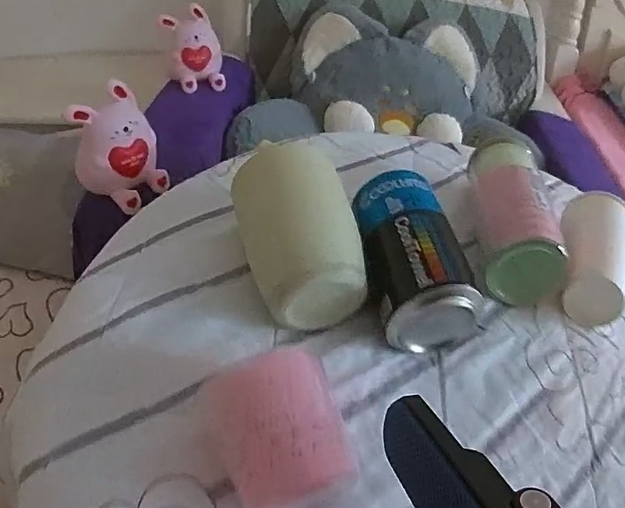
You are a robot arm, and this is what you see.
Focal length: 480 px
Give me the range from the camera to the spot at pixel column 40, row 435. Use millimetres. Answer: 225 millimetres
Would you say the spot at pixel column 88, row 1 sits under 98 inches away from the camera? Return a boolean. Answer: true
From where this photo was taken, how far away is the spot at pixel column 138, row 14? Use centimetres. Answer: 117.8 centimetres
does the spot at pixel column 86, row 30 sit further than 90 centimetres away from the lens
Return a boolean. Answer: true
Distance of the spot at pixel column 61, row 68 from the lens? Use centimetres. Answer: 121.5 centimetres
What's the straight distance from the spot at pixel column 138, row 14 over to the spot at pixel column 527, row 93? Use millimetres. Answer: 1045 millimetres
